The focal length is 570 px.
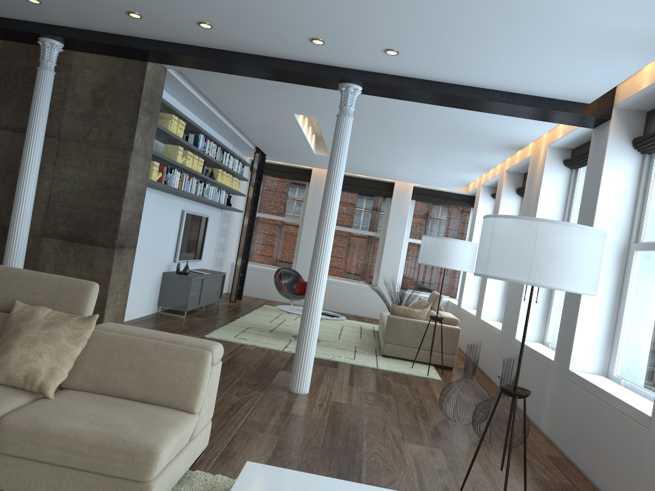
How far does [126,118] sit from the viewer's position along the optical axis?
5690 millimetres

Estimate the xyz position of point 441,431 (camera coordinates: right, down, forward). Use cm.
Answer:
(96, 157, 480)

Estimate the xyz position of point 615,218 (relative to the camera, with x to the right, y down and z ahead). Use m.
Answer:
(2.51, -0.23, 4.94)

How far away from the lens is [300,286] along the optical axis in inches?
433

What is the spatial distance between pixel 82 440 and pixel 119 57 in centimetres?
428

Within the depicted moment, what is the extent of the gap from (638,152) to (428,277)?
774 centimetres

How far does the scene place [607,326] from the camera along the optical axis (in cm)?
493

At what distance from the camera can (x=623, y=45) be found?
12.1 feet

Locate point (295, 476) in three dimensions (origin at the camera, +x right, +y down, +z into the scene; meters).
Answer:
(-0.16, 1.19, 2.92)

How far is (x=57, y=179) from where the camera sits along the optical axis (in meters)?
5.73

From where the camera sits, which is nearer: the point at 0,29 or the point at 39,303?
the point at 39,303

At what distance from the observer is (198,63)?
5406 mm

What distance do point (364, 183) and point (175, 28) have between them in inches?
315

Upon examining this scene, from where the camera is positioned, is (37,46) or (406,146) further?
(406,146)

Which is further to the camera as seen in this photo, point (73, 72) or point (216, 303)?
point (216, 303)

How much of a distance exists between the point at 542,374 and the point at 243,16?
14.0 ft

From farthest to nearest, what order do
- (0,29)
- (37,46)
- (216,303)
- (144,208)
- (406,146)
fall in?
(216,303) → (406,146) → (144,208) → (37,46) → (0,29)

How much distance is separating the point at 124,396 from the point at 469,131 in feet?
16.5

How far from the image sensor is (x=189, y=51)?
5215 millimetres

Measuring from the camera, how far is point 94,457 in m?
2.51

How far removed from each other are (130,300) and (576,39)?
585cm

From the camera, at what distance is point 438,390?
249 inches

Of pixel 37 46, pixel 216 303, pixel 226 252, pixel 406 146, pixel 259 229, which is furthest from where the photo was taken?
pixel 259 229
